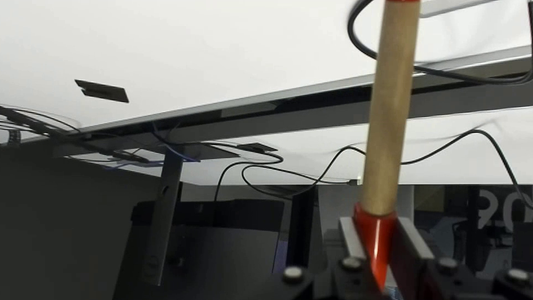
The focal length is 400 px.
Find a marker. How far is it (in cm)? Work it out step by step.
Location: (391, 110)
Edge pixels: (367, 140), (403, 145)
Apparent span = √((403 - 367)² + (145 - 140)²) = 36 px
True span ≈ 1.4 cm
Distance from the camera = focal length · true span / apparent span = 400 · 1.4 / 36 = 15.6 cm
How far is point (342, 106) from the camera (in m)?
0.74
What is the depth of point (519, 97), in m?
0.57
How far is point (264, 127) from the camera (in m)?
0.85
